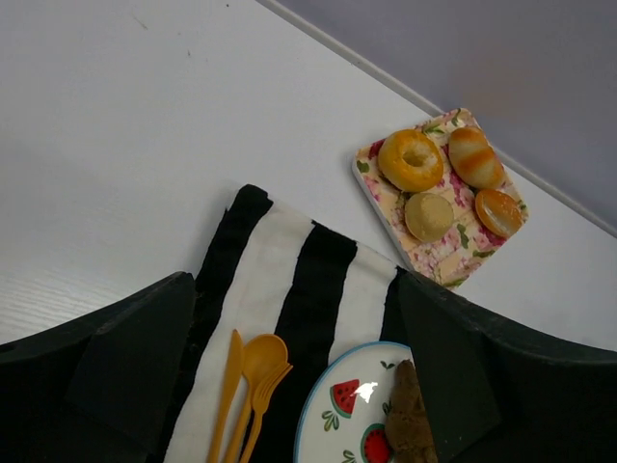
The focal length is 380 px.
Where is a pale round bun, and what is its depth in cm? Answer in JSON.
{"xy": [410, 161], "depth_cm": 48.8}
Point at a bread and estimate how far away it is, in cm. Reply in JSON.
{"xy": [497, 211], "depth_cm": 53.1}
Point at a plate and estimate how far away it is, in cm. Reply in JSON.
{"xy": [345, 410], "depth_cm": 35.9}
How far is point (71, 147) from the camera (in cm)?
32.1
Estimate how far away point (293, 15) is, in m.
0.523
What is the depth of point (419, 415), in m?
0.362
